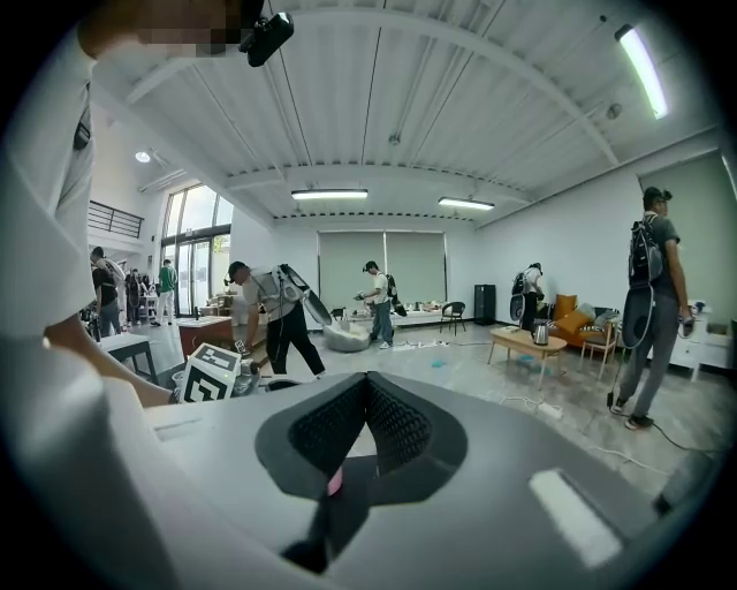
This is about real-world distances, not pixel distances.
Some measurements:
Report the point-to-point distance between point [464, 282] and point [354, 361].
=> 3.76 m
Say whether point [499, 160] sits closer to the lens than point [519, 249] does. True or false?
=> True
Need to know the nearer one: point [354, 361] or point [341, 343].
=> Point [354, 361]
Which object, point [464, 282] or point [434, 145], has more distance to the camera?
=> Point [464, 282]
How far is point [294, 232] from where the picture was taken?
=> 4.12 m
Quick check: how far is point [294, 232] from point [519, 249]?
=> 5.44 m
